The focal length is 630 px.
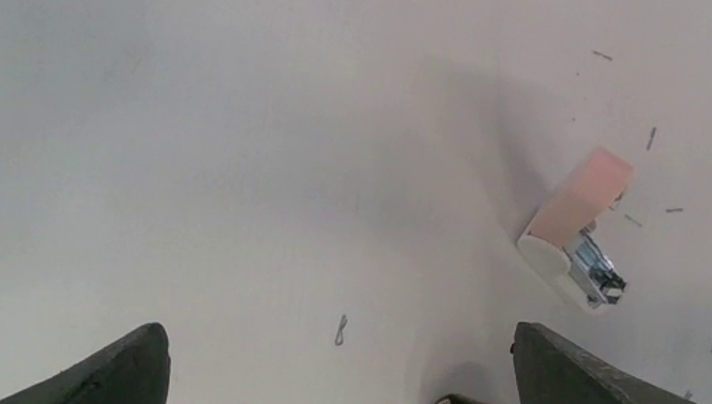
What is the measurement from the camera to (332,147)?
0.255 m

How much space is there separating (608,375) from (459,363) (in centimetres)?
17.6

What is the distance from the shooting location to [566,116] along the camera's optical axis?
30.8 cm

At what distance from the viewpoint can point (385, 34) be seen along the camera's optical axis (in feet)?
0.877

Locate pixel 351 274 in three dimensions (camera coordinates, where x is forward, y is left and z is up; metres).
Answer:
(0.255, 0.002, -0.030)

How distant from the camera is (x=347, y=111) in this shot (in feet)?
0.847

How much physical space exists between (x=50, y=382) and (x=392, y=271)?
0.174 metres

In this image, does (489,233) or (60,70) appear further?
(489,233)

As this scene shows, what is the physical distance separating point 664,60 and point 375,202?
0.186 m

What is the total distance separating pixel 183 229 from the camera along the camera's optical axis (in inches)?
8.97

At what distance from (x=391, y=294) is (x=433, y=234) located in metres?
0.032

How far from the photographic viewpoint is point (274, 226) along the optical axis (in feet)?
0.796

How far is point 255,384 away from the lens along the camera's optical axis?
236 millimetres

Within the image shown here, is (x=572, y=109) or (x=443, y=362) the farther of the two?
(x=572, y=109)

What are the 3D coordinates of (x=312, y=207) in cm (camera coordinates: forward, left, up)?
(25.0, 1.7, -0.3)

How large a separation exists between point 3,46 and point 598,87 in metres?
0.258

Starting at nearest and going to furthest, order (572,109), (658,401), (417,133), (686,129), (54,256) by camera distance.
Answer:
(658,401)
(54,256)
(417,133)
(572,109)
(686,129)

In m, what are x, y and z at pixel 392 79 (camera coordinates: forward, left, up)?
(0.268, -0.015, 0.050)

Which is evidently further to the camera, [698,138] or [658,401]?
[698,138]

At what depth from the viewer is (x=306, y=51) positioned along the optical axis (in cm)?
25.2

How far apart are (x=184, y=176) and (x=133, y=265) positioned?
0.037m

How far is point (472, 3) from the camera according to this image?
11.29 inches

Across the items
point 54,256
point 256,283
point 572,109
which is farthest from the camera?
point 572,109
